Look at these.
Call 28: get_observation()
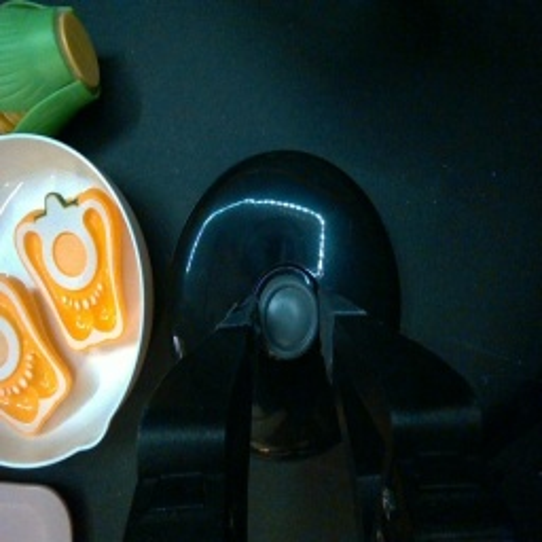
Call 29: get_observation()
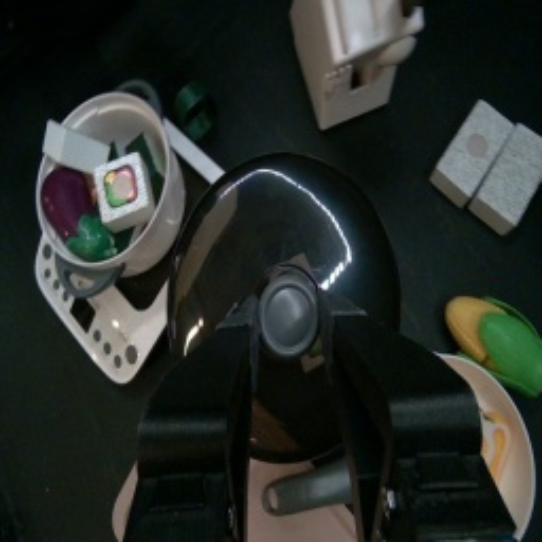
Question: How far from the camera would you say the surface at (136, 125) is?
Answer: 30.0 centimeters.

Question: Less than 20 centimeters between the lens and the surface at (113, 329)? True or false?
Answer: False.

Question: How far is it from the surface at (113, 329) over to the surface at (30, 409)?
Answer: 10.5 centimeters.

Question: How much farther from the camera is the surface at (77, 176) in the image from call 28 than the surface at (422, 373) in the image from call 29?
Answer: 8.7 centimeters.

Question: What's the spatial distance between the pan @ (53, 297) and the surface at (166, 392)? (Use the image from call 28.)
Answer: 12.2 centimeters.

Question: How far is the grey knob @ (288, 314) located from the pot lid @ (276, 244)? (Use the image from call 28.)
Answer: 3.4 centimeters.

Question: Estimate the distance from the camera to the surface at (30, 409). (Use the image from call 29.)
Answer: 31.4 centimeters.

